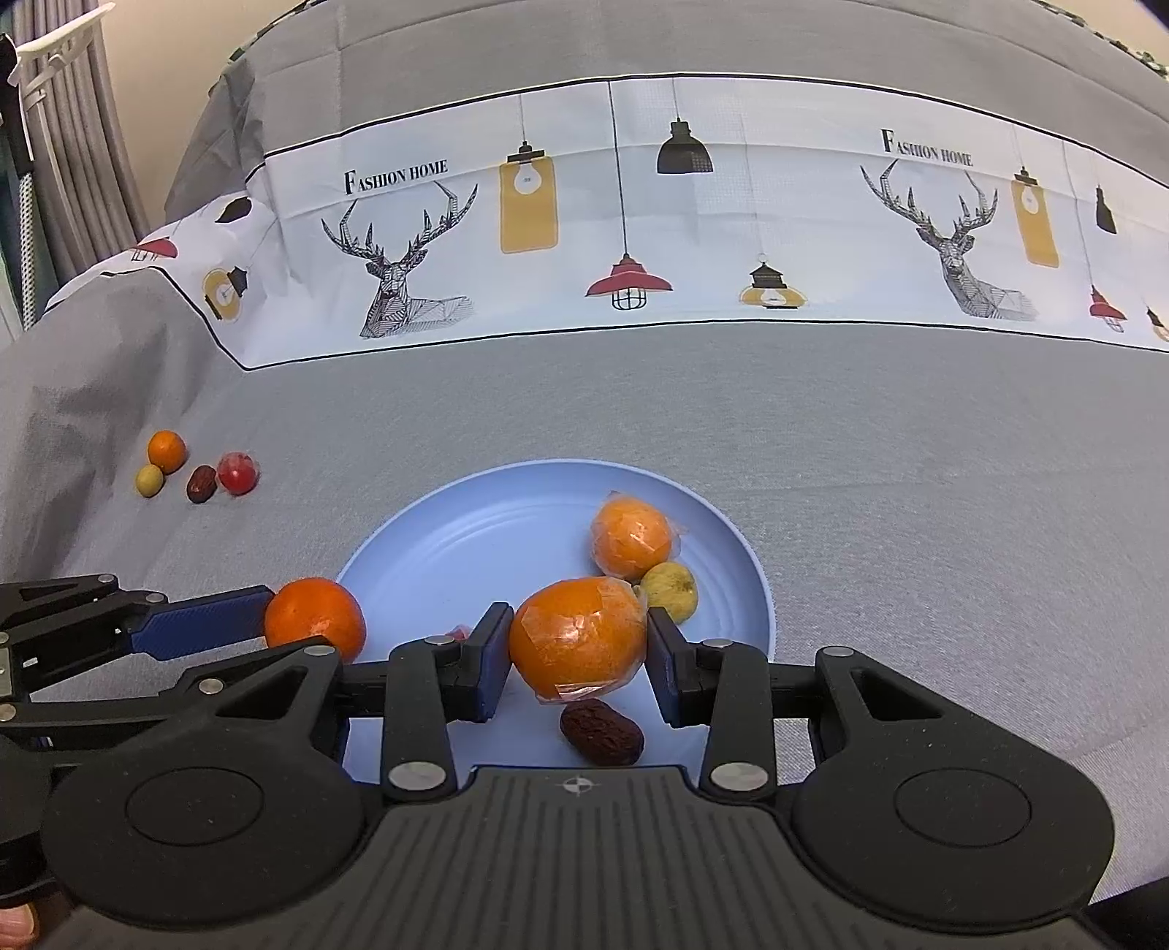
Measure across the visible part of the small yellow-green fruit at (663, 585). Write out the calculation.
Real size: about 2.7 cm
Endpoints: (646, 572), (695, 609)
Apparent size = sqrt((695 - 646)^2 + (609 - 572)^2) = 61 px
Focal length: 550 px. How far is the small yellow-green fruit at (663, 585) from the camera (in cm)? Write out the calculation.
Distance = focal length * real size / apparent size = 550 * 2.7 / 61 = 24.3 cm
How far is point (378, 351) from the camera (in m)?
0.498
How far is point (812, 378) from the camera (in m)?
0.380
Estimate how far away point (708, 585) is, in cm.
24.5
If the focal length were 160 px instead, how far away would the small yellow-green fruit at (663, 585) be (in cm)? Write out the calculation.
Distance = focal length * real size / apparent size = 160 * 2.7 / 61 = 7.1 cm
